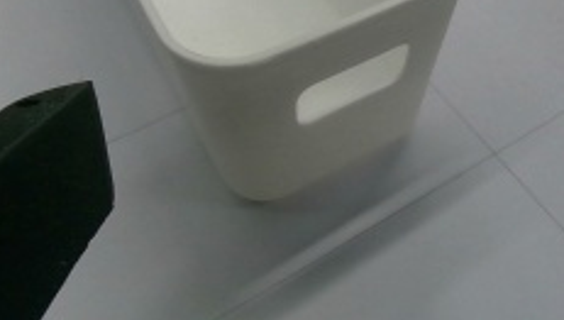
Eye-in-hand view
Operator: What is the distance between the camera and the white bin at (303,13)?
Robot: Roughly 0.27 m
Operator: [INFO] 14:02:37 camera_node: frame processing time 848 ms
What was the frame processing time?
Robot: The frame processing time was 848 ms.
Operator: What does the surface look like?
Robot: It is a smooth, pale grey surface with thin straight lines across it.
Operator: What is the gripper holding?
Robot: The gripper doesn't appear to be holding anything.
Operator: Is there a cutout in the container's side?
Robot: Yes, there is a rounded slot in its side.
